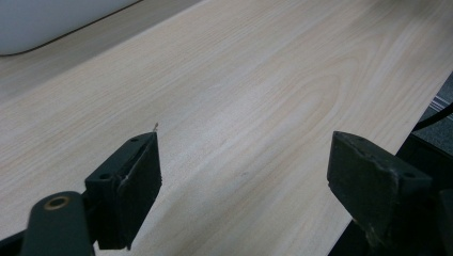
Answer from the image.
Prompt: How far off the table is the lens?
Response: about 5.1 inches

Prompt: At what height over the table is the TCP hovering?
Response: about 1.1 inches

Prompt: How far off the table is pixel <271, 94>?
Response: about 0.0 inches

